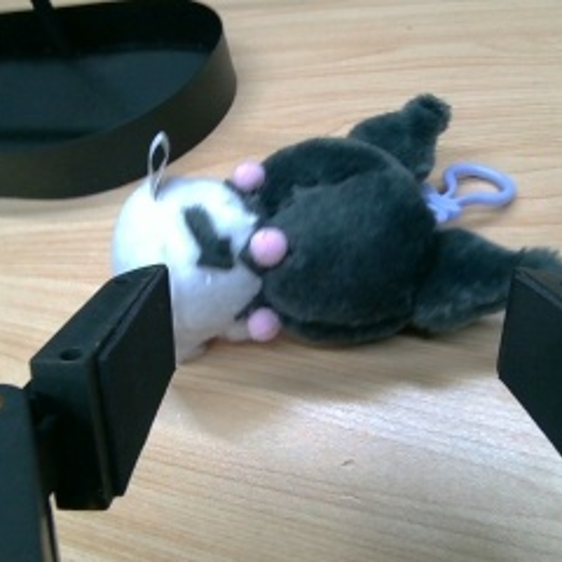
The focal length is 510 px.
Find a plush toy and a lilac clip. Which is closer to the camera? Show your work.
Plush toy: pixel (307, 251), depth ≈ 14.0 cm
Lilac clip: pixel (492, 197), depth ≈ 19.2 cm
Comparison: 14.0 < 19.2
Closer to the camera: plush toy
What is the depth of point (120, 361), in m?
0.07
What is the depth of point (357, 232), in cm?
13.9
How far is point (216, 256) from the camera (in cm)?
14.2
